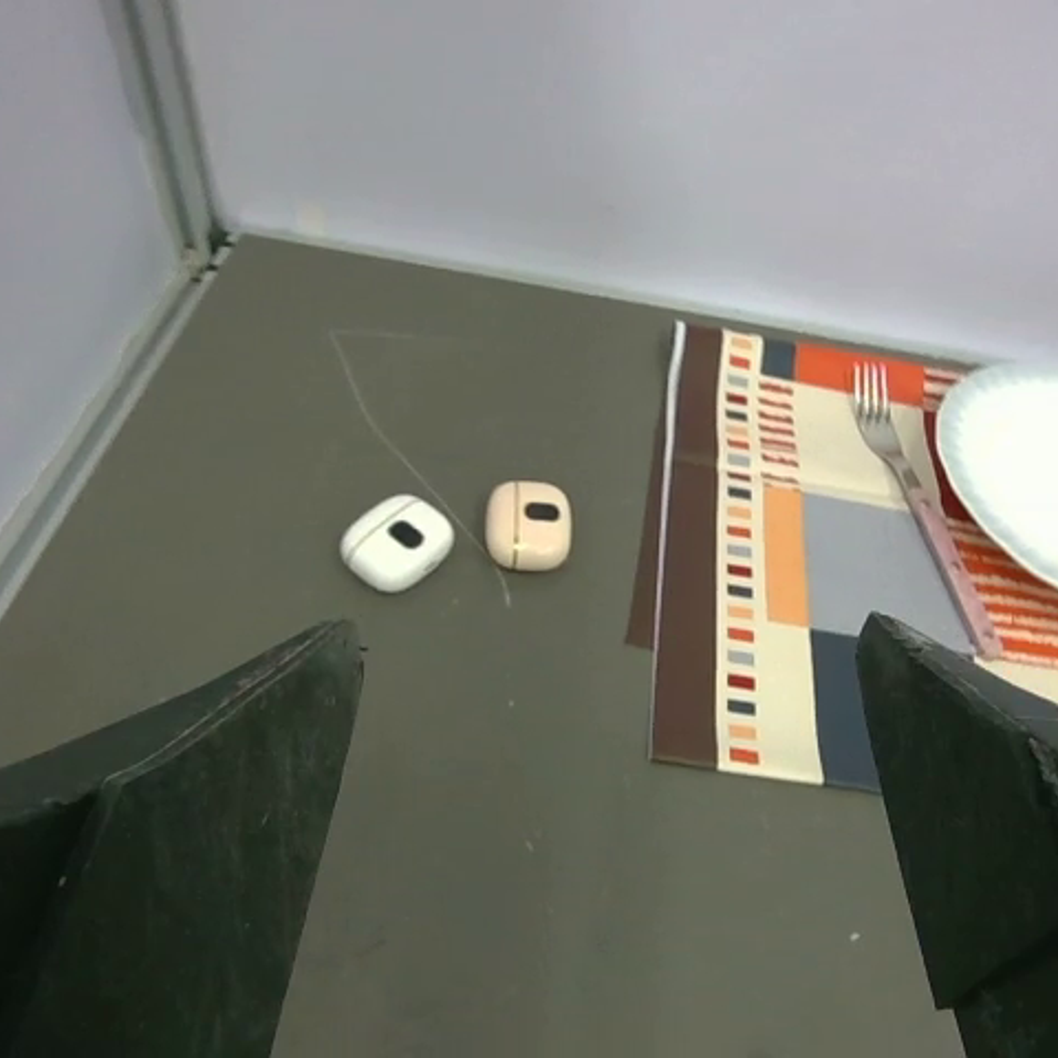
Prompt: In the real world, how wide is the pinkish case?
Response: Around 4.5 cm

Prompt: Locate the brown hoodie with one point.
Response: Not in this picture

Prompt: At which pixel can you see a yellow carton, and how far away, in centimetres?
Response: No yellow carton visible

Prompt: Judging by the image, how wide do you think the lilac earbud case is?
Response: No lilac earbud case visible

